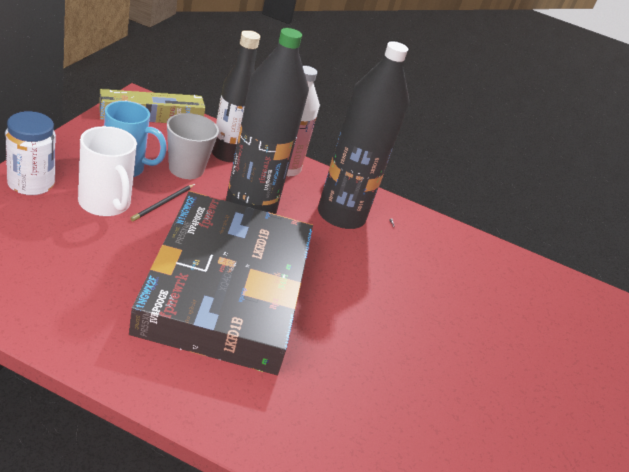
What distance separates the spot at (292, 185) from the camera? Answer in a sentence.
The spot at (292, 185) has a depth from the camera of 1.252 m.
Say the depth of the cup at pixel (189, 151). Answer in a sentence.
The camera's distance to the cup at pixel (189, 151) comes out to 1.145 m.
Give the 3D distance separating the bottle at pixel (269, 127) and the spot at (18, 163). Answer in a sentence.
In the real scene, the bottle at pixel (269, 127) and the spot at (18, 163) are separated by 0.372 m, point to point.
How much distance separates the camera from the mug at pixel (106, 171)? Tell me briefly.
The mug at pixel (106, 171) sits 1.015 m from the camera.
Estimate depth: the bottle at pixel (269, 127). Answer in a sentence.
The estimated depth of the bottle at pixel (269, 127) from the camera is 1.027 m.
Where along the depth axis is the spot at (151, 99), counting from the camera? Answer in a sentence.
The estimated depth of the spot at (151, 99) from the camera is 1.289 m.
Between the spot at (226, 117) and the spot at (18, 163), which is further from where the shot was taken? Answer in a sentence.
In this photo, of the spot at (18, 163) and the spot at (226, 117), the more distant one is the spot at (226, 117).
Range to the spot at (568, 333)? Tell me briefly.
The depth of the spot at (568, 333) is 1.118 m.
